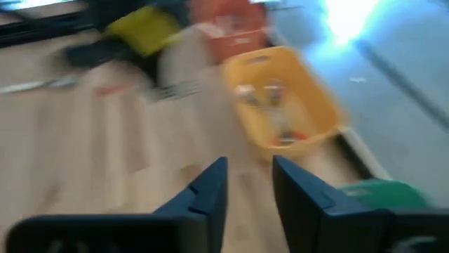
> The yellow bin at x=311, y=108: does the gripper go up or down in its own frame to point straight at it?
down
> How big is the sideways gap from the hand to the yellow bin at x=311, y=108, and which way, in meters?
right 0.138 meters
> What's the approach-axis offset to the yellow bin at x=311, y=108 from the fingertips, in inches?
about 11.9 inches
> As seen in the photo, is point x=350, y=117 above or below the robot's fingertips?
above
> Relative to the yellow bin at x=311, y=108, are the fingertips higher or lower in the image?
lower
